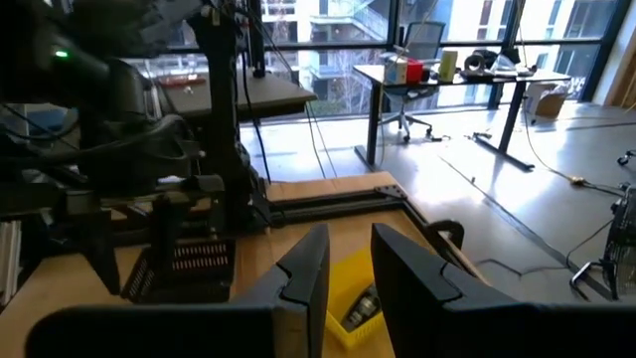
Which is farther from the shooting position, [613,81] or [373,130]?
[613,81]

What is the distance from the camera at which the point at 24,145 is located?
504 millimetres

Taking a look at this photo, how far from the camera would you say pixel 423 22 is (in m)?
3.327

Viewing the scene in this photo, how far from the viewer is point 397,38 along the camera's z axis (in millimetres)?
3578

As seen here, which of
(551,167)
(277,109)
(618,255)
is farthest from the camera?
(551,167)

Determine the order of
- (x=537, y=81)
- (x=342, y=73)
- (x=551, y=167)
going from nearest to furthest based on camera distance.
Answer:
(x=537, y=81) < (x=551, y=167) < (x=342, y=73)

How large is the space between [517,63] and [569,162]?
1.050 m

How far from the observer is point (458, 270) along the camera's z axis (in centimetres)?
7.0

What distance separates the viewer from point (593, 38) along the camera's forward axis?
4205mm

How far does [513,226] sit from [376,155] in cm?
133.1

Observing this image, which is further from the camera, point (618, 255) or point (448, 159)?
point (448, 159)

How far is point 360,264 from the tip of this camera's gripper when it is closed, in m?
0.442

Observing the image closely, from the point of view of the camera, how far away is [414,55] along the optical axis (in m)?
3.405

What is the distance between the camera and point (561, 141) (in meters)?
3.410

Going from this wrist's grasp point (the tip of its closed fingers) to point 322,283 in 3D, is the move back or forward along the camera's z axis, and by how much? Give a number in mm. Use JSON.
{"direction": "back", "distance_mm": 33}

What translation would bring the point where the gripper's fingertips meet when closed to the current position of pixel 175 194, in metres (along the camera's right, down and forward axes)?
(-0.158, -0.003, 0.205)

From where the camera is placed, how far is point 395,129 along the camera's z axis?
369.9 centimetres

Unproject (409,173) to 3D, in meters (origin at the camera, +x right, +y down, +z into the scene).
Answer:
(0.732, -0.044, 2.769)

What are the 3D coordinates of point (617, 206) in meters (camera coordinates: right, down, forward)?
(1.335, 0.127, 1.448)

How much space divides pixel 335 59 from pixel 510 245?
100.08 inches

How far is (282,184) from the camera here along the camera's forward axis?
32.98 inches

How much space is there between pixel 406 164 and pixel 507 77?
1.039 metres

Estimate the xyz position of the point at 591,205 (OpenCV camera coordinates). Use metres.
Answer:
(1.965, 0.197, 2.337)

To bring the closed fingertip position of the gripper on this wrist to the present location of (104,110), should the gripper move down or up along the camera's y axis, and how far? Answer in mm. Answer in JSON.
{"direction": "up", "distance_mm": 78}

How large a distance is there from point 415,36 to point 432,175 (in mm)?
1597

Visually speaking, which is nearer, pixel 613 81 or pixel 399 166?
pixel 399 166

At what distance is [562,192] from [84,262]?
3001 millimetres
